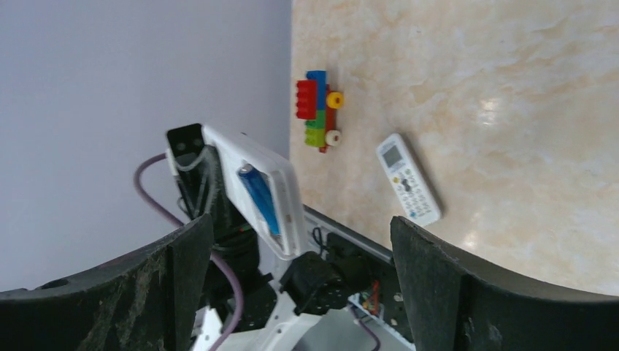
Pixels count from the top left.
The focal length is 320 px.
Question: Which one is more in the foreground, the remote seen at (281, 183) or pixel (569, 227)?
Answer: the remote seen at (281, 183)

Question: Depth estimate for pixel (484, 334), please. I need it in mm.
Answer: 71 mm

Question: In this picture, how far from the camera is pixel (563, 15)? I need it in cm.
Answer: 28.8 cm

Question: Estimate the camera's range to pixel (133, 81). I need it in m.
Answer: 0.551 m

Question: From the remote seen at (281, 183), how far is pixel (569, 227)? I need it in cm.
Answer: 31.6 cm

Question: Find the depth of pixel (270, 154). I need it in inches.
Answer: 6.1 in

